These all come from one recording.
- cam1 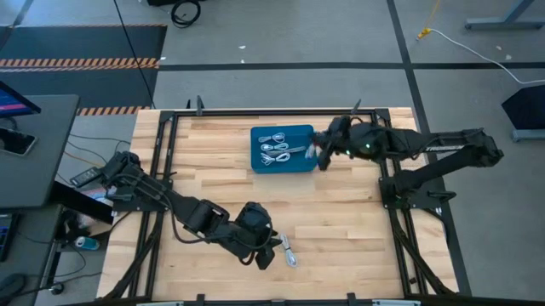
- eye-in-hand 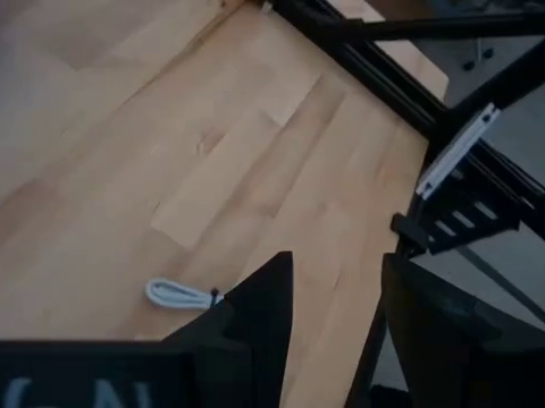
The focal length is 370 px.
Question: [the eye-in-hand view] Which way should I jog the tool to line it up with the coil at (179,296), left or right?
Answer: left

